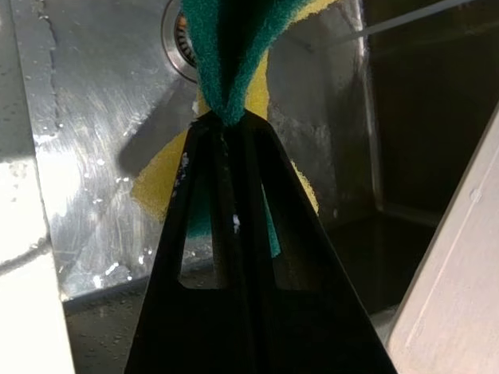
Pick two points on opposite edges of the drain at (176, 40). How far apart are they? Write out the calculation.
Physical span ≈ 8.6 cm
Endpoints: (167, 4), (185, 77)
Span in the image = sqrt((185 - 167)^2 + (77 - 4)^2) = 75 px
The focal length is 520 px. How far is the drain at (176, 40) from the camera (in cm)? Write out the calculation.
Depth = focal length * physical span / span in the image = 520 * 8.6 / 75 = 59.6 cm
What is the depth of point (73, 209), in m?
0.55
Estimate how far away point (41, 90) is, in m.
0.54
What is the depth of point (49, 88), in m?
0.54
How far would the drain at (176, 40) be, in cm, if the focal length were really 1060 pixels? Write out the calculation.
Depth = focal length * physical span / span in the image = 1060 * 8.6 / 75 = 121.5 cm
